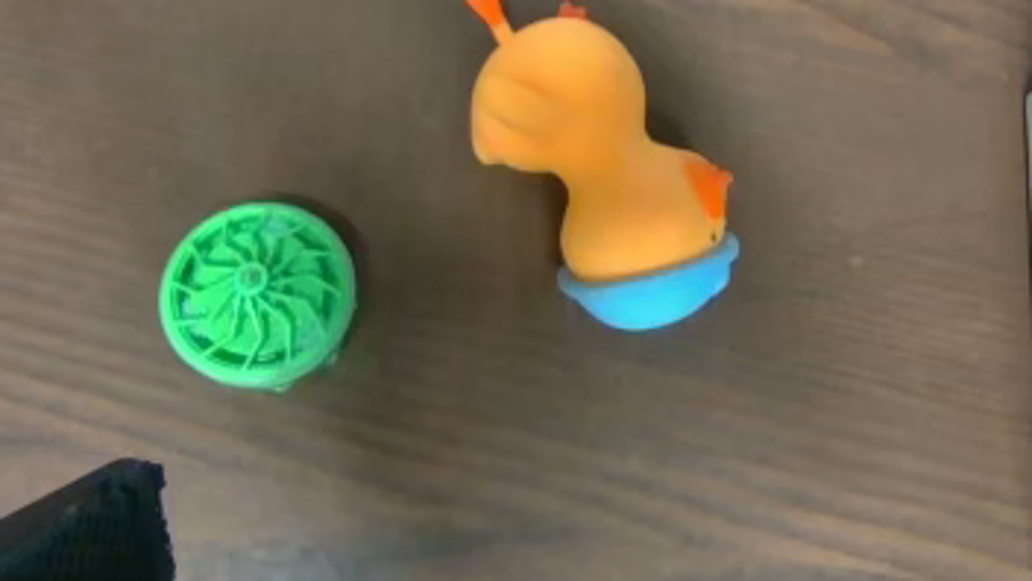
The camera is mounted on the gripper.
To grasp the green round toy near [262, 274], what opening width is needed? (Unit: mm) 51
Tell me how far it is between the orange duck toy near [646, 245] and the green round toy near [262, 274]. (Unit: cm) 10.6
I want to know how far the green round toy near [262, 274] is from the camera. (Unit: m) 0.260
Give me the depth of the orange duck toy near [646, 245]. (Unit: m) 0.266
